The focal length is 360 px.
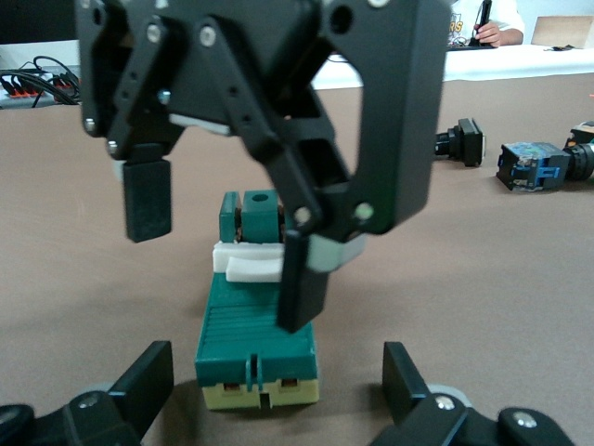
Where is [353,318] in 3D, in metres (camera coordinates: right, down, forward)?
(0.026, 0.045, 0.178)

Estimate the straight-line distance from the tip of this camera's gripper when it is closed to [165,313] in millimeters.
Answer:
66

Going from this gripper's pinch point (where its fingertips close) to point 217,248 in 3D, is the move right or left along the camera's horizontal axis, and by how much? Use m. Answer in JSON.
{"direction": "left", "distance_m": 0.024}

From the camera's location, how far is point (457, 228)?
0.810 ft

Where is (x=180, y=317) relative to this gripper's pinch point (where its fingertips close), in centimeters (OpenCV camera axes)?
(-5.1, -1.6, 2.0)

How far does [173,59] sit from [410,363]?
0.134 metres

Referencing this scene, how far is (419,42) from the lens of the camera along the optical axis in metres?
0.080

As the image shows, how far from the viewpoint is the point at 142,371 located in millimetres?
124

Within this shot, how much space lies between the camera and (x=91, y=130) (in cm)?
14.8

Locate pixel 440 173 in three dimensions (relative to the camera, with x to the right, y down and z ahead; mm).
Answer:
(128, -49, 327)

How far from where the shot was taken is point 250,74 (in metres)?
0.101

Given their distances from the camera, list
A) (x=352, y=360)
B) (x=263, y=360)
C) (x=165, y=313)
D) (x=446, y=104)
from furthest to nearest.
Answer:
(x=446, y=104) → (x=165, y=313) → (x=352, y=360) → (x=263, y=360)

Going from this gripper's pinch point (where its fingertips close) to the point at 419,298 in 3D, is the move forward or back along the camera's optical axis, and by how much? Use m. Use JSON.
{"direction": "forward", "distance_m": 0.024}

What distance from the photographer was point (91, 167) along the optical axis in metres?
0.378

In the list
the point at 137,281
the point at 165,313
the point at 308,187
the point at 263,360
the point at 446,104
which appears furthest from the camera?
the point at 446,104

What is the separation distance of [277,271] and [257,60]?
74 millimetres

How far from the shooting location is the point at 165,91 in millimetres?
127

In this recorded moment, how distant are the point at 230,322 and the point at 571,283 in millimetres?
182

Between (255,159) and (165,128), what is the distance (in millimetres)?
62

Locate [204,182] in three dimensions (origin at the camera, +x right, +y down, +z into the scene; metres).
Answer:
(-0.088, -0.041, 0.332)

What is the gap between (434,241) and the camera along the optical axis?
23.3 cm

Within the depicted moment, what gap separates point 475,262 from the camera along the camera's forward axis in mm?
213

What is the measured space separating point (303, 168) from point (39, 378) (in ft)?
0.495

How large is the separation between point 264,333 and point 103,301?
115 millimetres

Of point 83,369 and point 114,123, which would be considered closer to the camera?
point 114,123

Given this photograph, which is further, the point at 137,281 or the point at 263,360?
the point at 137,281
